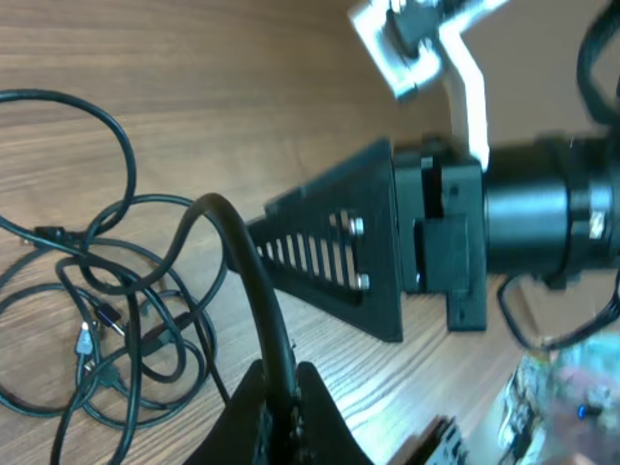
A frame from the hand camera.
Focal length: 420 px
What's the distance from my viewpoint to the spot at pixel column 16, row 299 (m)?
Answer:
Approximately 0.306 m.
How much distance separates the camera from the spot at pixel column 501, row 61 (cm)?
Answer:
Approximately 76.8 cm.
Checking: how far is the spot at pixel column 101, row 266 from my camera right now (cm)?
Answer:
Approximately 34.9 cm.
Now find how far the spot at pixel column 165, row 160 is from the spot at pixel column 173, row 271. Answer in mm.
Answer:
Approximately 115 mm.
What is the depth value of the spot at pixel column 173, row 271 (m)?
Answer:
Approximately 0.393 m.
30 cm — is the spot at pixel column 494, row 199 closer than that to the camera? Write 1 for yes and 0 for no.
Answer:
1
